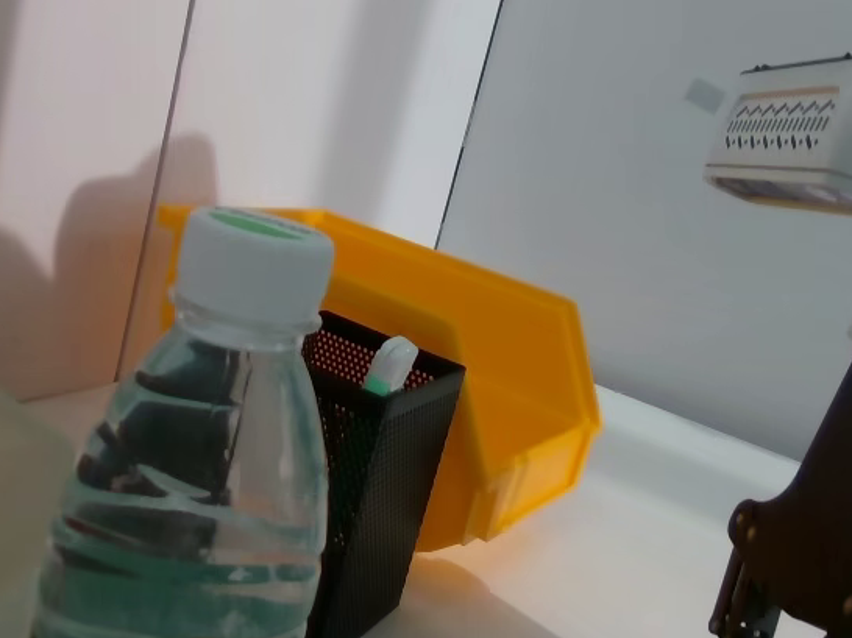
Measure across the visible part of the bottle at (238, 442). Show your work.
Actual size ≈ 4.8 cm
Edges: (102, 420), (324, 456)
Size in pixels = √((324 − 102)² + (456 − 420)²) = 225 px
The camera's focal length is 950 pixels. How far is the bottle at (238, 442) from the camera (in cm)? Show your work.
Depth = focal length × actual size / size in pixels = 950 × 4.8 / 225 = 20.3 cm
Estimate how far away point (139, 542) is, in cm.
19.1
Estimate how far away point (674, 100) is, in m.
0.808
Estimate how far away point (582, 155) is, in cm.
84.3
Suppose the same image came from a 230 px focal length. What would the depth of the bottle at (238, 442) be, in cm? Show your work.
Depth = focal length × actual size / size in pixels = 230 × 4.8 / 225 = 4.9 cm
